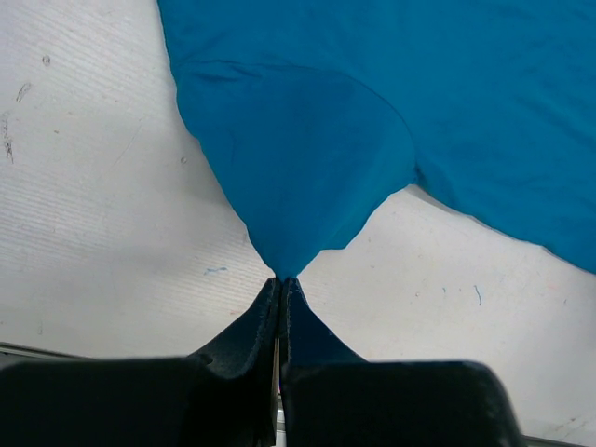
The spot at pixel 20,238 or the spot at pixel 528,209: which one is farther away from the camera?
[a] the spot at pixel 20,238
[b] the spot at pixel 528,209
[b]
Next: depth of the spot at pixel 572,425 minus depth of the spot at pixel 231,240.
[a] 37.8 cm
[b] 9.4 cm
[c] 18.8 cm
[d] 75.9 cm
[c]
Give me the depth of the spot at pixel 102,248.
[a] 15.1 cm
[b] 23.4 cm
[b]
